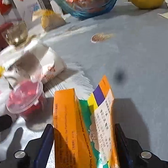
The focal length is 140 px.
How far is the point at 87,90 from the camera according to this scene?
0.582 feet

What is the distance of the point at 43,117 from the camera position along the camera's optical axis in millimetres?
167

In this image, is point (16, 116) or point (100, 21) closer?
point (16, 116)

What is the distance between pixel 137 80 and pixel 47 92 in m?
0.124

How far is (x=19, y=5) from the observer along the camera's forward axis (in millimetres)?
2192

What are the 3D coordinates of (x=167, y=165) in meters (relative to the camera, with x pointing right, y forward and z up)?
(0.050, 0.065, -0.048)

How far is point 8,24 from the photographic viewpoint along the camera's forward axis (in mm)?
1664

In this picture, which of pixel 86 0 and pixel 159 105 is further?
pixel 86 0

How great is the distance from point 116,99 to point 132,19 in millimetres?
283

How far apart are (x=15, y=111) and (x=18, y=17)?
2963mm

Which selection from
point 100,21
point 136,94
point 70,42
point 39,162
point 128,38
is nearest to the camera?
point 39,162

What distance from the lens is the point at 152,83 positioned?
152 mm

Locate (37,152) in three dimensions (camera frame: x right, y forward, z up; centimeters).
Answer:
(-2.8, 7.6, -4.1)

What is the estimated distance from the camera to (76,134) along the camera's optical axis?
0.357 ft

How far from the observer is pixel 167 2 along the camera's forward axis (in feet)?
0.899

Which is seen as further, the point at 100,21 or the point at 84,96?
the point at 100,21

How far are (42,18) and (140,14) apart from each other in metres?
0.350

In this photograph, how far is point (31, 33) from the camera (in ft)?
1.866

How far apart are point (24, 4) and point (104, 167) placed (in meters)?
2.792

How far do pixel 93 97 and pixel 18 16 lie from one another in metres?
2.982

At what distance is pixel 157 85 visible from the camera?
0.485ft

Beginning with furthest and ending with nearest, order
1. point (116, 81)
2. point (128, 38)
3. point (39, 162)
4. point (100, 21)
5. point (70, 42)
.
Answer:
point (100, 21) > point (70, 42) > point (128, 38) > point (116, 81) > point (39, 162)

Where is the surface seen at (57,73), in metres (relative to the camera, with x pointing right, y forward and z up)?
(-0.041, 0.222, 0.017)
